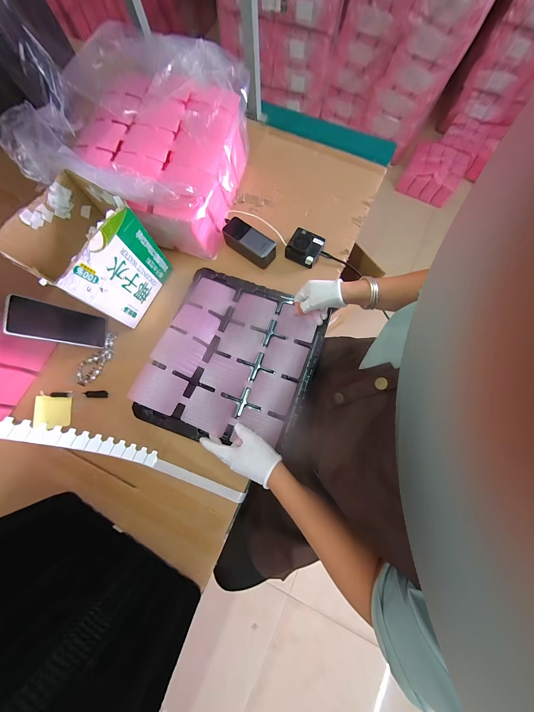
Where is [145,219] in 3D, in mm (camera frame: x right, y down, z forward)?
(-261, -294, 504)

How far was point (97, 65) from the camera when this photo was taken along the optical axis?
530 mm

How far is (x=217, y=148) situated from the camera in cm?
48.3

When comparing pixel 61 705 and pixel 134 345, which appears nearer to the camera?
pixel 61 705

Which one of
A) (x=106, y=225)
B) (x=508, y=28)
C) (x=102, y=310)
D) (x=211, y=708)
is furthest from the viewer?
(x=508, y=28)

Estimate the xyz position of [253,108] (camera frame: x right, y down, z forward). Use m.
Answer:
(-0.037, -0.732, 0.681)

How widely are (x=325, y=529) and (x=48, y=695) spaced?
0.340 metres

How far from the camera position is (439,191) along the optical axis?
148.6 centimetres

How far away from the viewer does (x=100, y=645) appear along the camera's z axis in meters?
0.305

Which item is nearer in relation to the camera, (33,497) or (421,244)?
(33,497)

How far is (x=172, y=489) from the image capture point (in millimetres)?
498

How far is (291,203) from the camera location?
0.616 metres

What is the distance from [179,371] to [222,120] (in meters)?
0.535

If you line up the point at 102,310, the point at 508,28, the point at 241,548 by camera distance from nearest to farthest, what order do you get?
the point at 102,310, the point at 241,548, the point at 508,28

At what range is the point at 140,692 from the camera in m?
0.282

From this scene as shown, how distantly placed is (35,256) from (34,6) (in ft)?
2.444

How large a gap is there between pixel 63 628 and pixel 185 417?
287mm

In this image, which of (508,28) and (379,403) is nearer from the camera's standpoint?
(379,403)

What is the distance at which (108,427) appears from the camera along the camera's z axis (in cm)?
49.7

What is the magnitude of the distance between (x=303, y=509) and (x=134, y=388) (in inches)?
14.20

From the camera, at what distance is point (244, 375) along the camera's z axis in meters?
0.513

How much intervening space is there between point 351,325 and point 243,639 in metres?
1.431

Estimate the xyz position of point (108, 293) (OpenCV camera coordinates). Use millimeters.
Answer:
(-303, -121, 452)
